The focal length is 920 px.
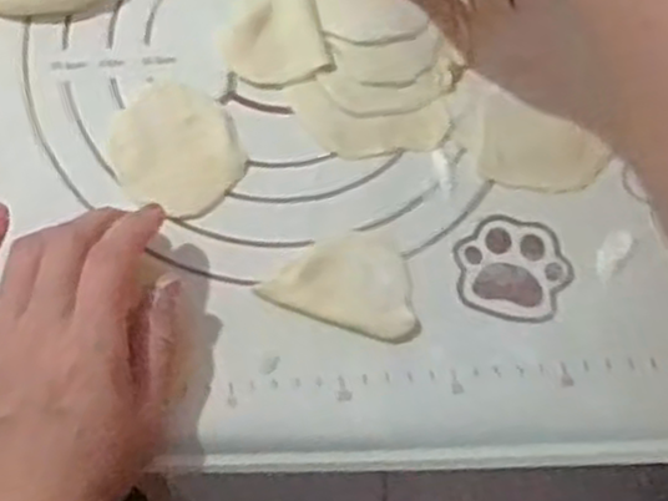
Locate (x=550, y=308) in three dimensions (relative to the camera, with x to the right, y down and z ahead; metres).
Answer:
(0.089, 0.027, 0.433)

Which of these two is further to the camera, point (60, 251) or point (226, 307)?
point (226, 307)

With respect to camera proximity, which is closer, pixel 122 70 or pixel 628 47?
pixel 628 47

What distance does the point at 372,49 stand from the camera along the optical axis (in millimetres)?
449

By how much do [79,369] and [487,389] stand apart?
0.177 metres

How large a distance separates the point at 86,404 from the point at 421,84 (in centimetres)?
21.7

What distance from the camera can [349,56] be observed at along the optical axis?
448mm

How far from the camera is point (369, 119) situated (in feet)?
1.433

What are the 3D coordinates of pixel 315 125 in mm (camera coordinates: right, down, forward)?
(-12, -56, 435)

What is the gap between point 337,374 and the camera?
40.1 cm

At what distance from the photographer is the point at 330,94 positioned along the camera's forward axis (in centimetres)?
44.1

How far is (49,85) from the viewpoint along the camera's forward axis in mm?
423

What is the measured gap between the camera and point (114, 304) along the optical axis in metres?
0.338

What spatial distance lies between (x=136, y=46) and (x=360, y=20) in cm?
10.5

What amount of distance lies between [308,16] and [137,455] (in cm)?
22.6

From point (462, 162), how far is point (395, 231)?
4.6 centimetres

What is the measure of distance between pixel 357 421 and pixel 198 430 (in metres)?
0.067

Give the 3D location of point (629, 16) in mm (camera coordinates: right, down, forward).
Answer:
(96, -79, 360)

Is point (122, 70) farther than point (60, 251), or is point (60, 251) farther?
point (122, 70)

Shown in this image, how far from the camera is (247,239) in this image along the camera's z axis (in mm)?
416

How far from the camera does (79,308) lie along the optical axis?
1.093ft
